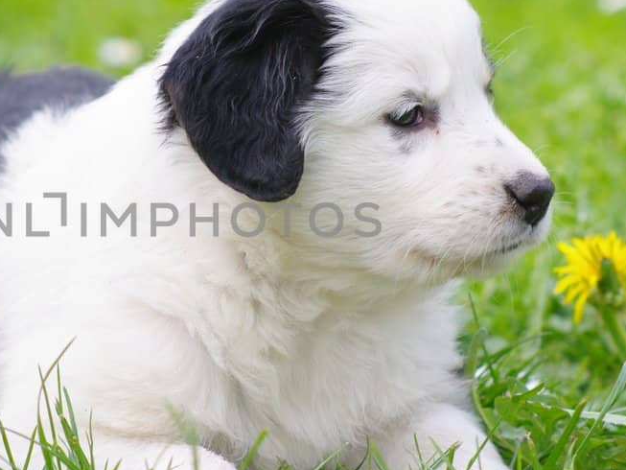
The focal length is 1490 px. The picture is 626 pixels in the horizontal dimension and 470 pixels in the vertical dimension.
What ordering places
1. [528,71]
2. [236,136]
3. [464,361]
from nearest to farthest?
[236,136]
[464,361]
[528,71]

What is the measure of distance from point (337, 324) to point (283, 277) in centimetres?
16

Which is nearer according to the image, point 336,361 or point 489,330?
point 336,361

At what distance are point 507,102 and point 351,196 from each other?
6.71ft

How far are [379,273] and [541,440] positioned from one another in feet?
1.56

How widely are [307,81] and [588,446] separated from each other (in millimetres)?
852

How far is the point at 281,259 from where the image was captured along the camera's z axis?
2.71m

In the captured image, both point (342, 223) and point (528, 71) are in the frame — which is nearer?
point (342, 223)

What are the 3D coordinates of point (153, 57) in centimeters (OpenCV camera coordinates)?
(-32, -36, 301)

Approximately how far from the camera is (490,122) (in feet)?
9.00

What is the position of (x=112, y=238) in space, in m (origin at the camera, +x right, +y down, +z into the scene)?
(-0.38, 0.01, 2.78)

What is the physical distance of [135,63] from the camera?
4.83 metres

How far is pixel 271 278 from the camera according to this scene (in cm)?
273

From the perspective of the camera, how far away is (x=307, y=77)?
8.58 ft

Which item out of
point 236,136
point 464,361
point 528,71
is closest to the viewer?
point 236,136

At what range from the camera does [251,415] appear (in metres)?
2.77

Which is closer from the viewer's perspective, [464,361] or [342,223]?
[342,223]

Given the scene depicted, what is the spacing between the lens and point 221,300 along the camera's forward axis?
2.70 m

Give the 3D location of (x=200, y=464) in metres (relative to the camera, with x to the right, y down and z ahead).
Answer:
(-0.19, 0.40, 2.58)

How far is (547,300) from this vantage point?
3.46 meters

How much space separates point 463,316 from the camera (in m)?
3.24

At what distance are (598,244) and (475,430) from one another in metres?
0.55

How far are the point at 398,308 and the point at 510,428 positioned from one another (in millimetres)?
316
